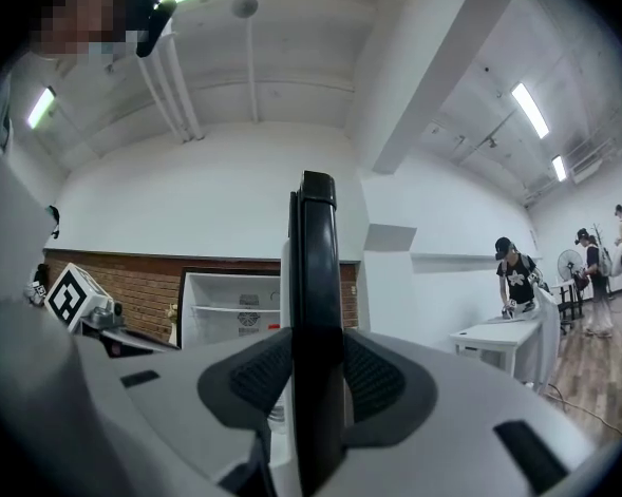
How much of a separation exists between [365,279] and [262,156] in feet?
4.78

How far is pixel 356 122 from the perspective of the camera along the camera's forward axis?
139.5 centimetres

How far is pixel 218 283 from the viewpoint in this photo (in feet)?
1.94

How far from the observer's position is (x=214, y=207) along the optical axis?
47.06 inches

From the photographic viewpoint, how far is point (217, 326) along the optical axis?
620mm

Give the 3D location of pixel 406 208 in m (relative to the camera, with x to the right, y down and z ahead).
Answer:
(0.748, -0.321, 1.126)

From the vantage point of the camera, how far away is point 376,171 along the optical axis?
48.23 inches

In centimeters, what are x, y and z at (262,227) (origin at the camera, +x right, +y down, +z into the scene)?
(-36.9, -16.1, 118.6)

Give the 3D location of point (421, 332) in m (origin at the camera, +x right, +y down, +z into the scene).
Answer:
(0.836, 0.642, 0.968)

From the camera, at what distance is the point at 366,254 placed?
3.689 feet

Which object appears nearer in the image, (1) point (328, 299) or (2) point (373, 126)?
(1) point (328, 299)

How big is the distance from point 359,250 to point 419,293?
0.67 meters

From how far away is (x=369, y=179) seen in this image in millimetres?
1169

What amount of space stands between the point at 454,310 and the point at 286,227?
1.77 meters

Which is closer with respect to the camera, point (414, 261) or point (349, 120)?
point (414, 261)

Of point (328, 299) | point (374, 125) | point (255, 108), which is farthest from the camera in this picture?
point (255, 108)

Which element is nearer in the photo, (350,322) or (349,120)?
(350,322)

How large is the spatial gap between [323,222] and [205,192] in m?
1.53

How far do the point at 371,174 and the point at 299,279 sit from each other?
4.448 ft

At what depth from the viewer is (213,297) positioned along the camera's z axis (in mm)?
639

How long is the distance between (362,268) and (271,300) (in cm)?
72.2

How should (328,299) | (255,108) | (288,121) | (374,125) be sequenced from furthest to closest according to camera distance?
(288,121), (255,108), (374,125), (328,299)

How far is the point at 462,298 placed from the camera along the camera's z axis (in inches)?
48.23
